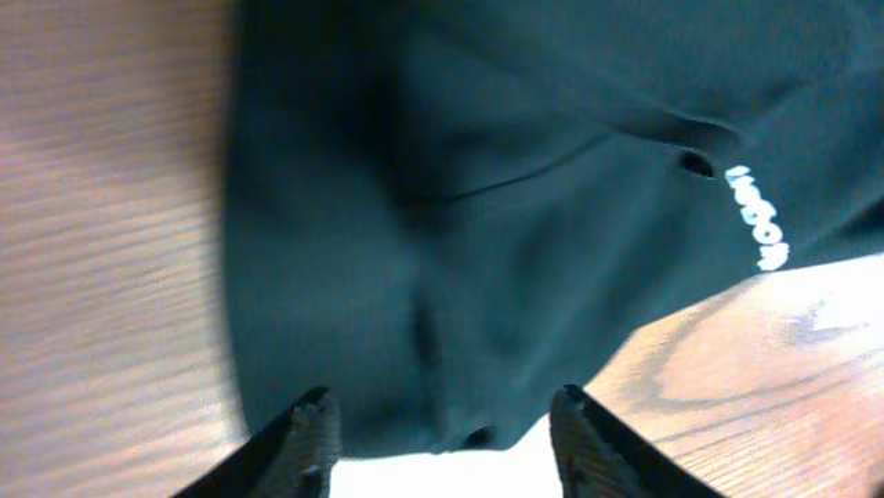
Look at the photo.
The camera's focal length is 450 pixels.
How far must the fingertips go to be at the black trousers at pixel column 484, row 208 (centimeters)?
8.8cm.
